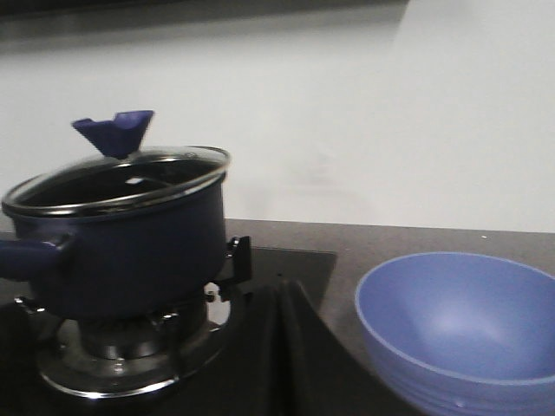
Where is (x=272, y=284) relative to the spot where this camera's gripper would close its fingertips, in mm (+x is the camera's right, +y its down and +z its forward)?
(-9, 59, 333)

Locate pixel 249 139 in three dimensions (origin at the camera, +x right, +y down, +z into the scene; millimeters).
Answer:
(-45, -86, 609)

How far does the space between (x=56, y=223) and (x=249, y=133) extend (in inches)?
14.36

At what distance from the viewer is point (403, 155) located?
56.5 cm

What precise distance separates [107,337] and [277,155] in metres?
0.347

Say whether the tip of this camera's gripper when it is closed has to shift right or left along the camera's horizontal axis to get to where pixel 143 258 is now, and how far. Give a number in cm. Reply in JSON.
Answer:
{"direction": "left", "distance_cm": 9.4}

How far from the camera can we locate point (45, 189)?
317 millimetres

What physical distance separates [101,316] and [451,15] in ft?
1.581

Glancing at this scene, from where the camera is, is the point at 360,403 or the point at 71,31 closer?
the point at 360,403

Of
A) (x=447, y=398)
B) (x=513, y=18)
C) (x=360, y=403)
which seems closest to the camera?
(x=360, y=403)

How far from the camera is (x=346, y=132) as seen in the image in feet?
1.877

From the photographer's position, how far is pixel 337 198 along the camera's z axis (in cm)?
60.7

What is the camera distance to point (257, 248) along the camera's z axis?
0.534 m

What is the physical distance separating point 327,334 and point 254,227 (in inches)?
21.03

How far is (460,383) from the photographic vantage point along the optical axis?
0.714ft

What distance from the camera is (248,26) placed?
0.558m

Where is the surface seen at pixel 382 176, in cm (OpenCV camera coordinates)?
(14.0, -3.1, 58.1)

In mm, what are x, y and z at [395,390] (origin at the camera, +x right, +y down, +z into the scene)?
(69, 115, 256)

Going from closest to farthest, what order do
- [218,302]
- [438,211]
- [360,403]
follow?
[360,403] → [218,302] → [438,211]

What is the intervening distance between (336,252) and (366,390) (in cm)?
44.2

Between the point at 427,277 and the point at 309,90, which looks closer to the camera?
the point at 427,277

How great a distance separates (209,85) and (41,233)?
14.71 inches

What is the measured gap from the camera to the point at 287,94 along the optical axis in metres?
0.575

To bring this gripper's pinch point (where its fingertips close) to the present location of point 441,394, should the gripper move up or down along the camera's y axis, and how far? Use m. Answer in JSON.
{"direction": "down", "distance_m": 0.072}

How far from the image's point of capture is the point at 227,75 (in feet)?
1.922

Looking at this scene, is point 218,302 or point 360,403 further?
point 218,302

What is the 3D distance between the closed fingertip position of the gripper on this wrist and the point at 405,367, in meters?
0.148
